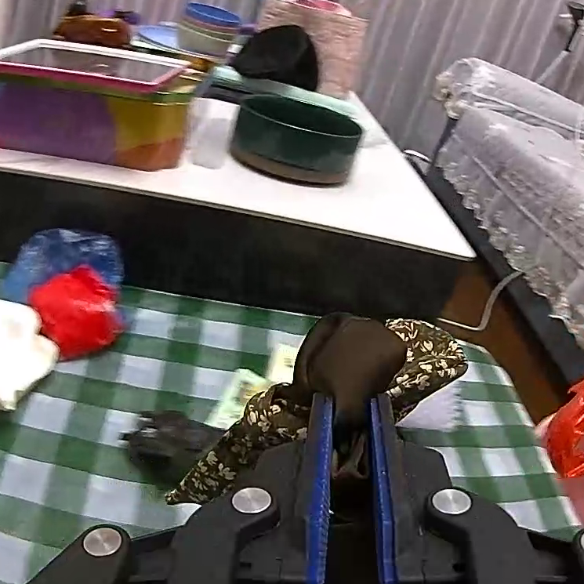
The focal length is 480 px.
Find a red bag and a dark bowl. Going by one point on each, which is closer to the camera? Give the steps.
Red bag: pixel (76, 308), depth ≈ 32.3 cm
Dark bowl: pixel (289, 138), depth ≈ 44.6 cm
Depths: 32.3 < 44.6
Closer: red bag
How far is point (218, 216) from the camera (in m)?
0.394
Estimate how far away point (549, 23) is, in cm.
203.3
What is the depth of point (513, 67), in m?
2.161
